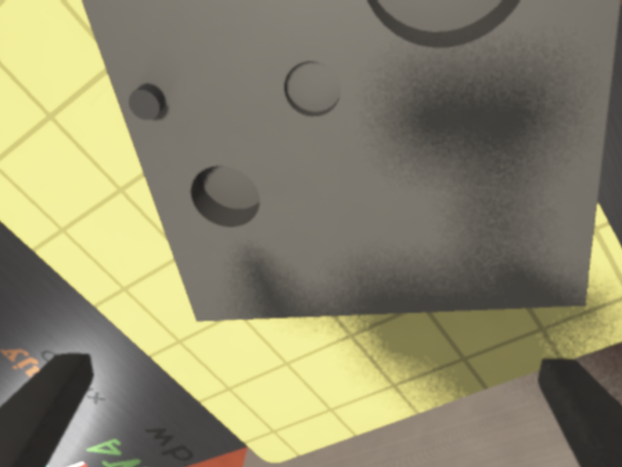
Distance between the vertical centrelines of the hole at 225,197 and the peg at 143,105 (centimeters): 4.5
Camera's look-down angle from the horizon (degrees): 56
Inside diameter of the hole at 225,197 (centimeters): 2.7
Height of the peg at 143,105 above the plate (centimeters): 0.6
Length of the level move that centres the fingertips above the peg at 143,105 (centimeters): 7.4
